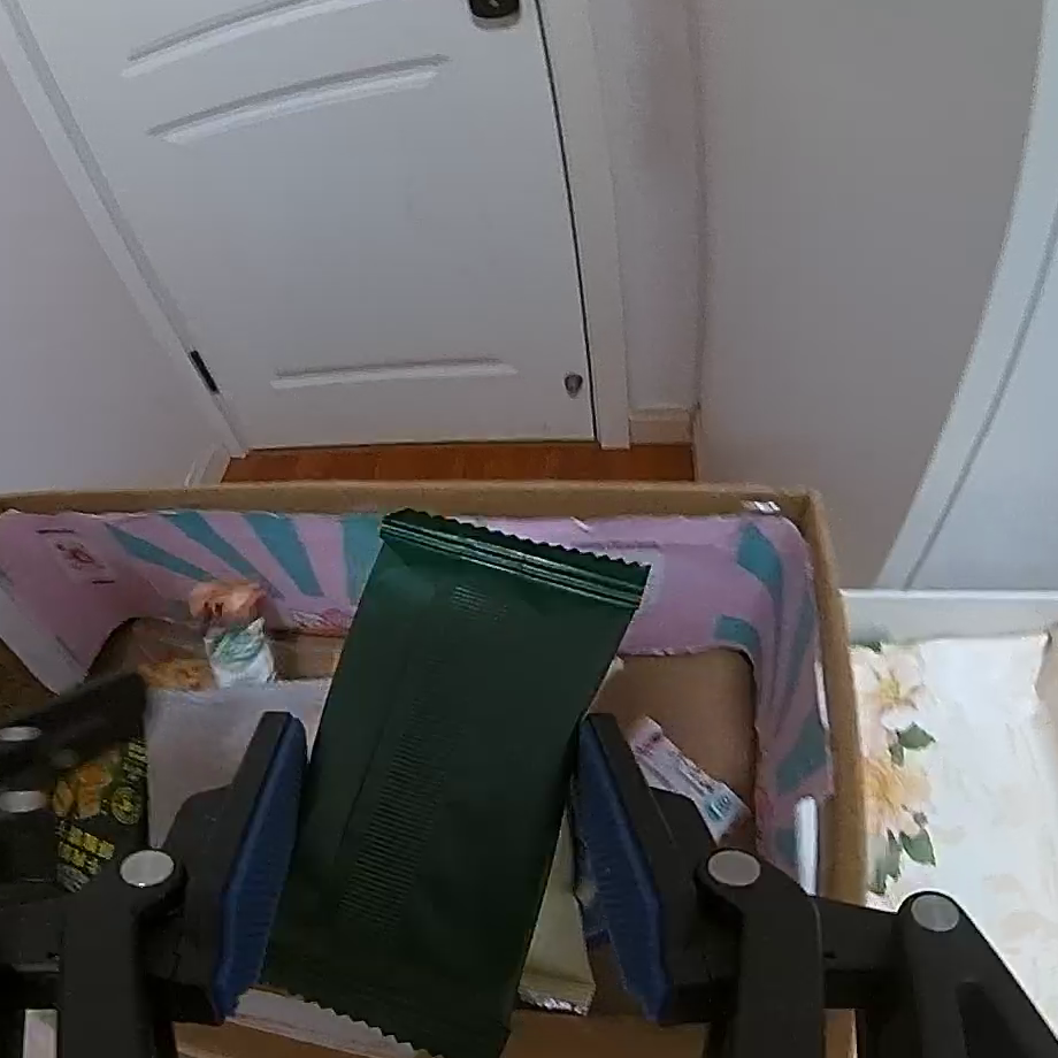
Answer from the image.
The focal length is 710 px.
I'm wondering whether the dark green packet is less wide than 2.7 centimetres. No.
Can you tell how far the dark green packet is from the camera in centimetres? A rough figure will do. 11
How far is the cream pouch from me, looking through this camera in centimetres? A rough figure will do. 19
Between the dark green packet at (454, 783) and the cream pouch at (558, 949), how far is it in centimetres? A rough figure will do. 13
